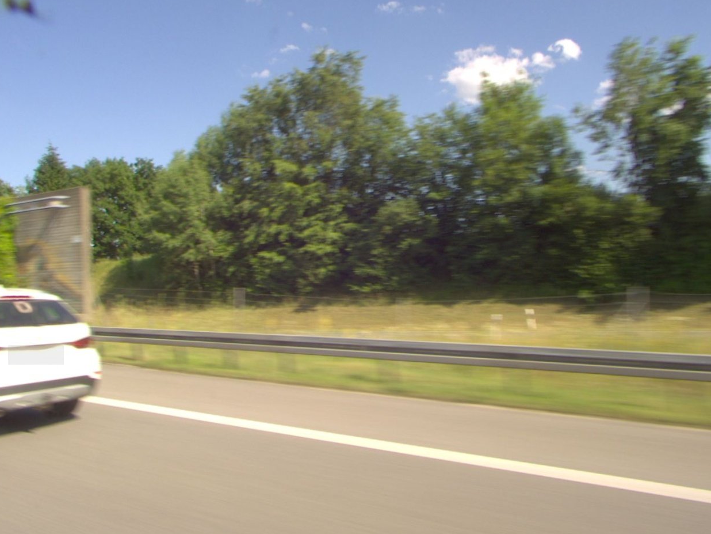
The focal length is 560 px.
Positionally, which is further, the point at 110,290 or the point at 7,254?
the point at 110,290

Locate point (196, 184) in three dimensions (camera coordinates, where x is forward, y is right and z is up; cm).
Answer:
(4247, -1210, 602)

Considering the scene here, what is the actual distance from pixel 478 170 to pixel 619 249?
9.48 meters

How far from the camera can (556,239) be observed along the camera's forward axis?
31.3m

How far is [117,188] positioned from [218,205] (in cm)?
3084

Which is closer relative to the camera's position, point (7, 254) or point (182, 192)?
point (7, 254)

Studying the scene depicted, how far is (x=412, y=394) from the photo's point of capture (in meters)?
8.30

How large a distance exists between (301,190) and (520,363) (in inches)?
1285

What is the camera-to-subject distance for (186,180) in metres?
40.4

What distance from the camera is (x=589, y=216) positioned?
30.2 metres

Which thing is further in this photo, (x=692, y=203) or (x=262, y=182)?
(x=262, y=182)

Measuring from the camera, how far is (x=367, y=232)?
120ft

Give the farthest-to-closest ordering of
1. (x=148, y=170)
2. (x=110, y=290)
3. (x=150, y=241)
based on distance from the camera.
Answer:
(x=148, y=170), (x=110, y=290), (x=150, y=241)

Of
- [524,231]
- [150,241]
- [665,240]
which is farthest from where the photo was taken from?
[150,241]

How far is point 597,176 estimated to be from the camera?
31.8 meters

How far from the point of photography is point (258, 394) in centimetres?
829

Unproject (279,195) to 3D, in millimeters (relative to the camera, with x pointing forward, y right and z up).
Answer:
(42464, -5785, 5136)

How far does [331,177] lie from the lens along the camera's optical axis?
43165mm

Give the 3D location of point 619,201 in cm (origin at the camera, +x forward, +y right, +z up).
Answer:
(3094, 1396, 333)

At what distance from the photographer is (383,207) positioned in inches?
1634

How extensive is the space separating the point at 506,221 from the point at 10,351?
97.0 feet

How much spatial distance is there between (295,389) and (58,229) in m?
11.3

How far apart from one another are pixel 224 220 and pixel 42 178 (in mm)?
26900
